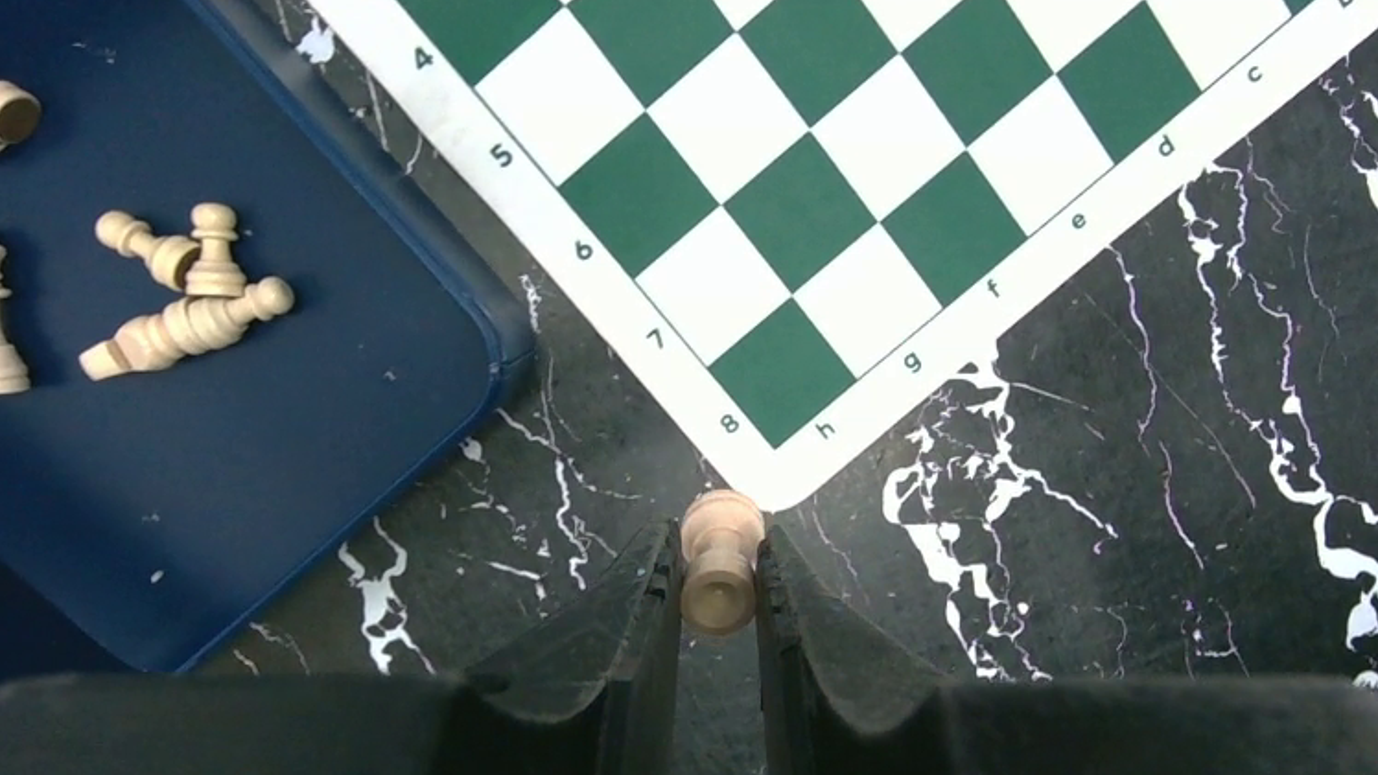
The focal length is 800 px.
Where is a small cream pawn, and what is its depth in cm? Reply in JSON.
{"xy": [166, 253], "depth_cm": 23.0}
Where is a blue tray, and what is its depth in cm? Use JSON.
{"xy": [172, 483], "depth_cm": 25.7}
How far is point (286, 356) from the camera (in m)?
0.252
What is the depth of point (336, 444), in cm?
25.9
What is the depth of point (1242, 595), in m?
0.304
